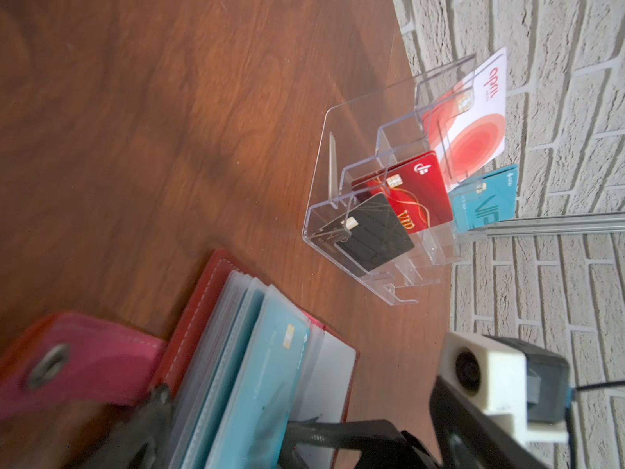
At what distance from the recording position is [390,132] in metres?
0.17

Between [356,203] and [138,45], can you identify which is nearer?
[138,45]

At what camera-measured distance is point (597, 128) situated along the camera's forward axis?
1.627 feet

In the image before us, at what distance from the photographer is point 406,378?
364 millimetres

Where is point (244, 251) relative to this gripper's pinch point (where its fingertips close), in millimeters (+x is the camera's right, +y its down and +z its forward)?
(-30, -46, 41)

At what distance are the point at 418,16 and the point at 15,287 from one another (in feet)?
1.66

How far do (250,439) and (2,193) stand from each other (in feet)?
0.37

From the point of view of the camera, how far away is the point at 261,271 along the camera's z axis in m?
0.14

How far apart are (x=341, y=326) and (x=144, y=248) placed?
0.532 ft

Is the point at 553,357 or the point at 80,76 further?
the point at 553,357

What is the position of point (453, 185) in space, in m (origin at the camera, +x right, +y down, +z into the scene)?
(0.119, -0.038, 0.230)

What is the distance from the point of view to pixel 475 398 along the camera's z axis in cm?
13.2

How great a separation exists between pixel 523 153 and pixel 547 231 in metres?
0.29

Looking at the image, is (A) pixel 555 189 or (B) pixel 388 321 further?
(A) pixel 555 189

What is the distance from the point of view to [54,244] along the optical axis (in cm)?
7.3

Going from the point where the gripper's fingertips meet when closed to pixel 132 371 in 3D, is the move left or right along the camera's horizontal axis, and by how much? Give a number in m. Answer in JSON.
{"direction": "left", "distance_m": 0.057}

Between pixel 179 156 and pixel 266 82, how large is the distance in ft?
0.25

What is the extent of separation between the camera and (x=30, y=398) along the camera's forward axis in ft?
0.22

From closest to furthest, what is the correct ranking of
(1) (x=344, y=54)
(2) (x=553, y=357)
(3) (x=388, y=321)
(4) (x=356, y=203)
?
(2) (x=553, y=357) < (4) (x=356, y=203) < (1) (x=344, y=54) < (3) (x=388, y=321)

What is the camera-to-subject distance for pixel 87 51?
8.4 centimetres

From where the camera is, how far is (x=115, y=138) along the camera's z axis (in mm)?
88

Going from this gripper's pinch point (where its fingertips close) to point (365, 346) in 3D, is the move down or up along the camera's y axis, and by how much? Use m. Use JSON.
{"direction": "down", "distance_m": 0.047}

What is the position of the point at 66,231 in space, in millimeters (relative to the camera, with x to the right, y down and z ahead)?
(-74, -1, 76)

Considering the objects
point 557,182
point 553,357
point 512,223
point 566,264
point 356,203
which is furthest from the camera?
point 512,223

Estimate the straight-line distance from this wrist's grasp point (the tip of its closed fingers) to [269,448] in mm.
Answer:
49

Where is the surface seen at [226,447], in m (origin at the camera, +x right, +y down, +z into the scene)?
(-0.033, 0.076, 0.096)

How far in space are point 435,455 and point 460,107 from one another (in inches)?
23.35
